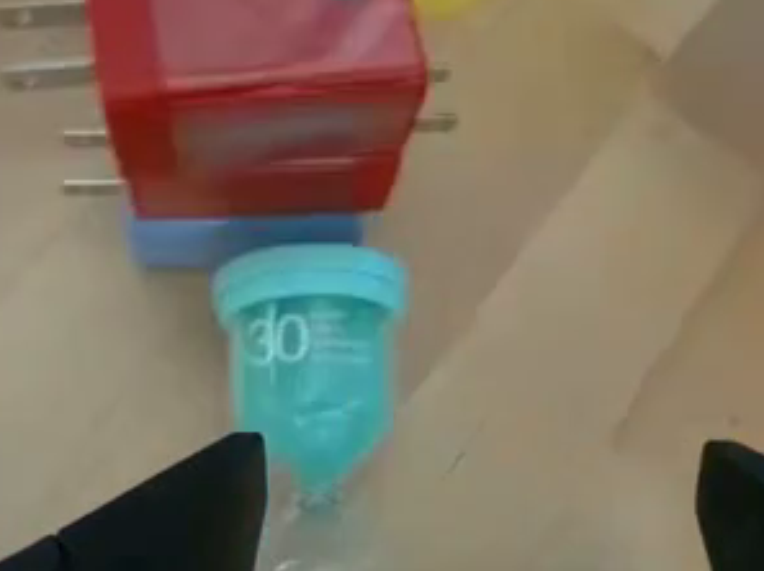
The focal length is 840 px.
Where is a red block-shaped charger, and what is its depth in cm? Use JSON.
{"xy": [253, 14], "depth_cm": 14.2}
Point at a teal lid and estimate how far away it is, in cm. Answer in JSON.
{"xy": [281, 271], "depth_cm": 16.3}
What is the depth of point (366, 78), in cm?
14.4
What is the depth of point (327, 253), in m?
0.16
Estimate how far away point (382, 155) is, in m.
0.17
